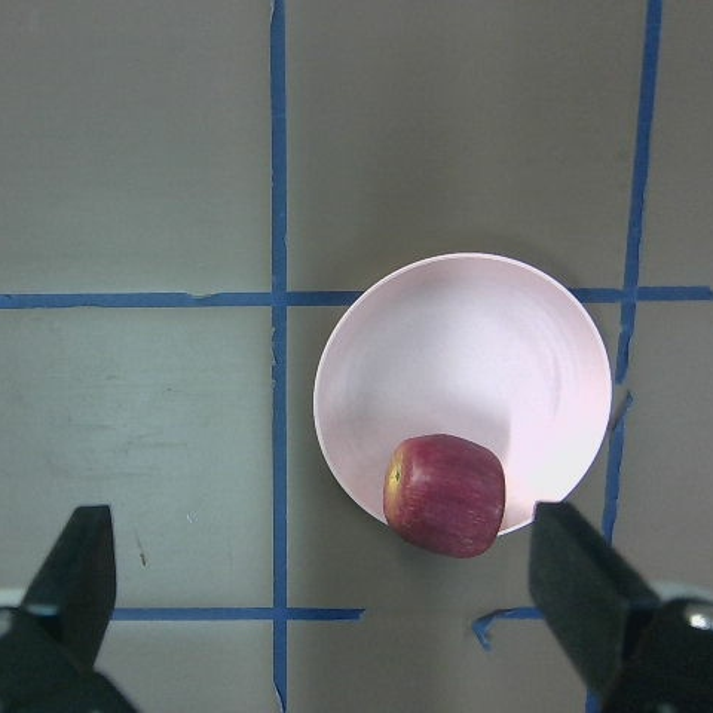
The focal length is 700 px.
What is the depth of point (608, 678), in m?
0.11
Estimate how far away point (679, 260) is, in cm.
46.9
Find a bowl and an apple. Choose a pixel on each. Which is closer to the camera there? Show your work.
Bowl: pixel (468, 345), depth: about 47.7 cm
Apple: pixel (444, 483), depth: about 42.2 cm
Comparison: 42.2 < 47.7
Closer to the camera: apple
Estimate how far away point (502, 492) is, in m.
0.43
